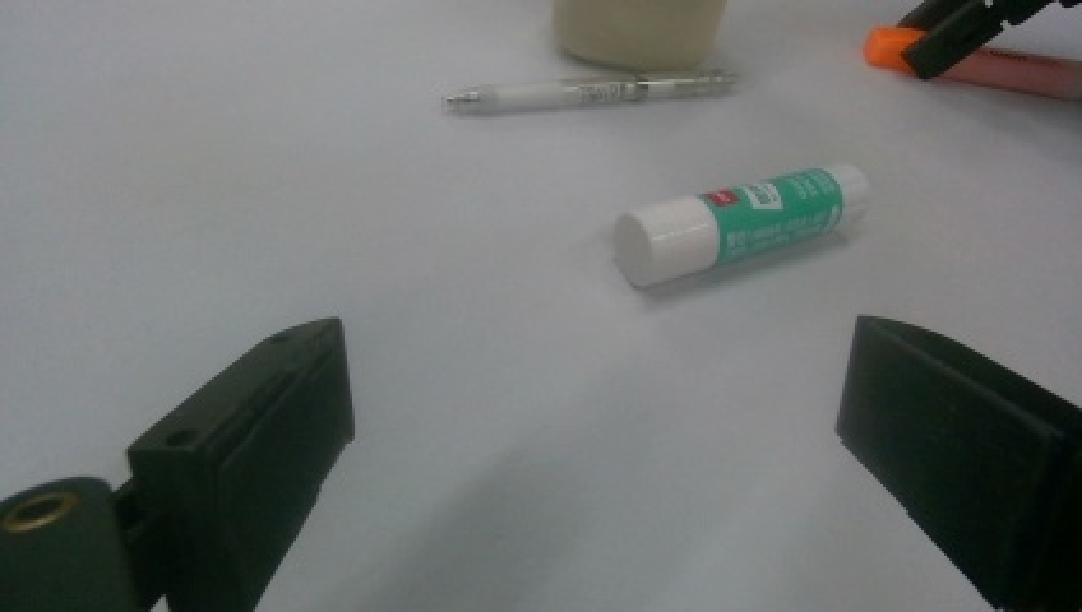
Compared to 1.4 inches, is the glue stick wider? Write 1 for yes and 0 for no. 0
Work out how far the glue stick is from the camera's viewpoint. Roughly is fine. Depth: 7 inches.
